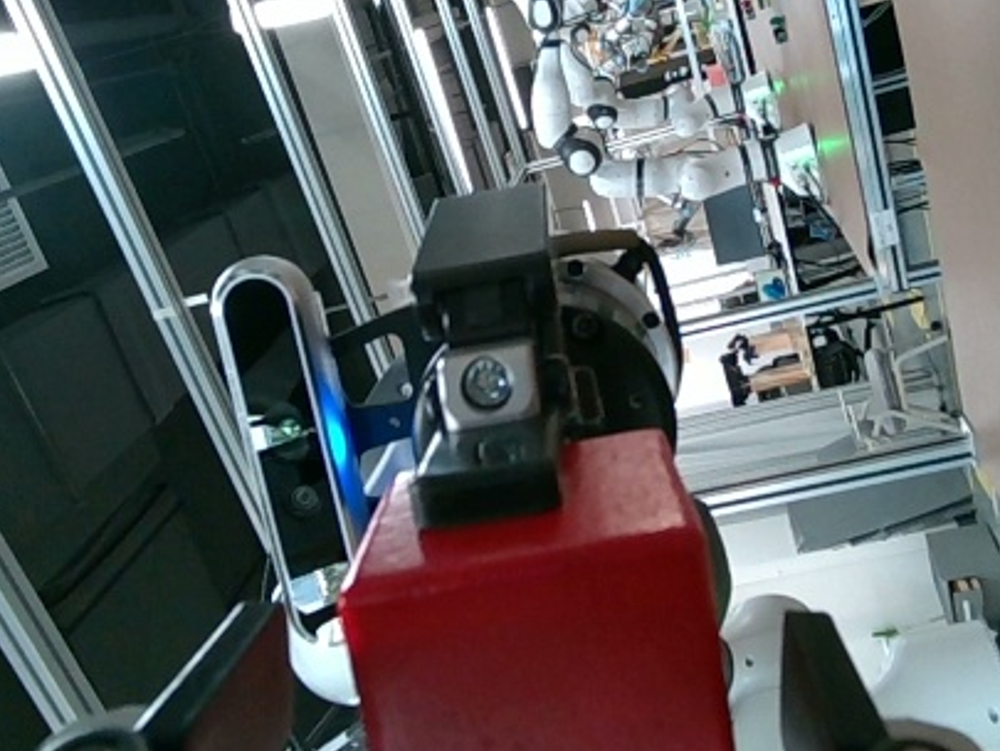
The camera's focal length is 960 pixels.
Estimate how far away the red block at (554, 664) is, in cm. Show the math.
Physical size ≈ 5.9 cm
Endpoints: (364, 703), (717, 632)
Apparent size = √((717 - 364)² + (703 - 632)²) = 360 px
Depth = focal length · physical size / apparent size = 960 · 5.9 / 360 = 15.7 cm
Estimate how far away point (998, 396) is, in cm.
123.4
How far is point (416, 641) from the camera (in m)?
0.155
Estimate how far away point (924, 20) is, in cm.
114.0
